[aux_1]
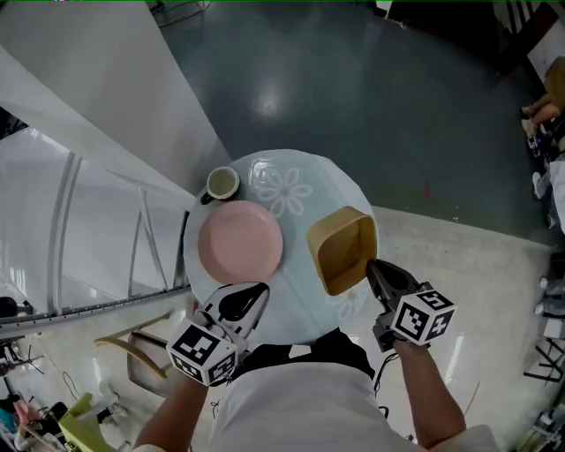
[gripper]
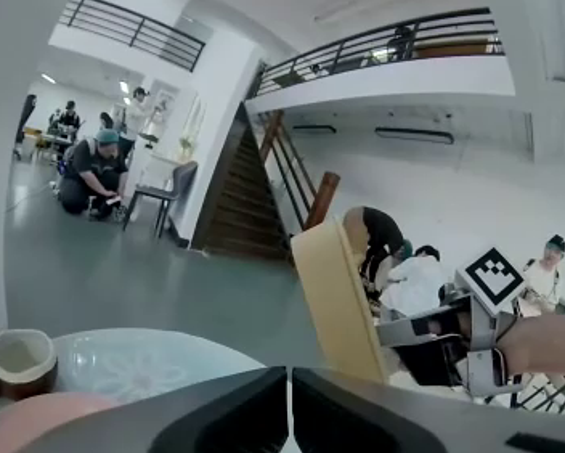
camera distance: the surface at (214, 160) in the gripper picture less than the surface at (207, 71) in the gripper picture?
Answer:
yes
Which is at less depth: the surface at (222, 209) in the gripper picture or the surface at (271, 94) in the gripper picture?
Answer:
the surface at (222, 209) in the gripper picture
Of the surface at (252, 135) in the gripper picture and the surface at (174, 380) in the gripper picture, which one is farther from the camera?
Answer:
the surface at (252, 135) in the gripper picture
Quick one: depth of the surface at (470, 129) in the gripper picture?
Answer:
roughly 2.62 m
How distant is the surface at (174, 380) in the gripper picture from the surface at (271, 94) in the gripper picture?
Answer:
roughly 5.41 m
